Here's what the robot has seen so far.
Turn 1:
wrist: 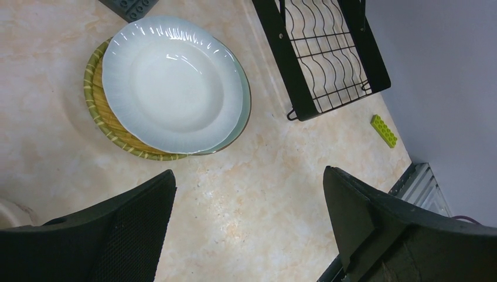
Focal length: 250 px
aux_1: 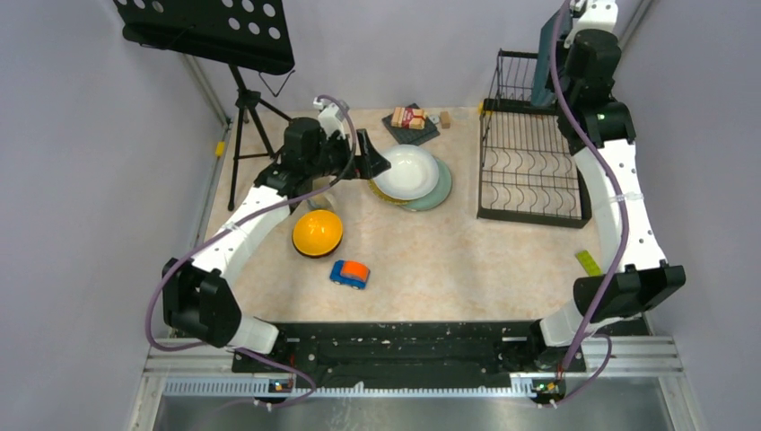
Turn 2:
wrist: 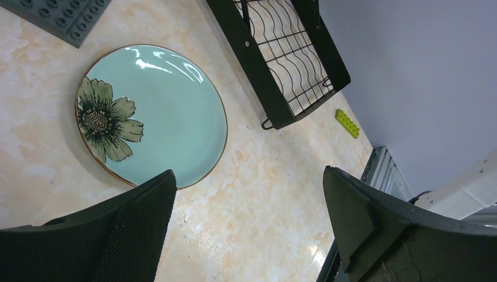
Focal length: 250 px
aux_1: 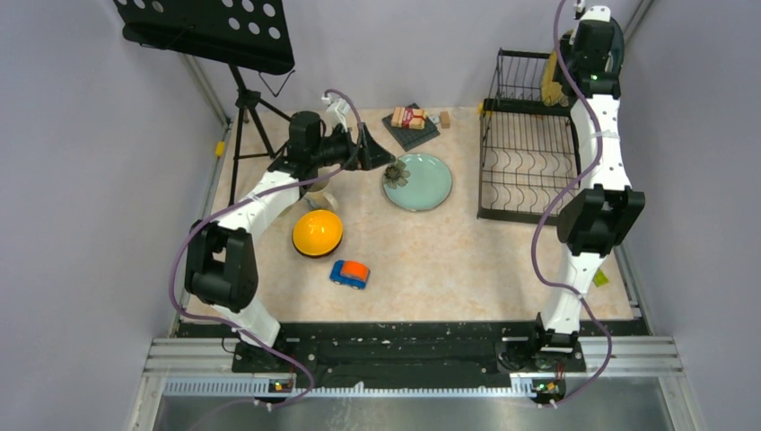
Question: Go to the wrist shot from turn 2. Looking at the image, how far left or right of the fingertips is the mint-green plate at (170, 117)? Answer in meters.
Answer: Left 0.117 m.

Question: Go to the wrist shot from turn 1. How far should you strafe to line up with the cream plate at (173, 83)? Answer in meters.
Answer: Left 0.112 m.

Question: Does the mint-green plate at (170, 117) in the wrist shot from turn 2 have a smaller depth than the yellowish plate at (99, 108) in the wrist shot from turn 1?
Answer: No.

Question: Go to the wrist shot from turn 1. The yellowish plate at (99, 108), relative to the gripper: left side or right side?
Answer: Left.

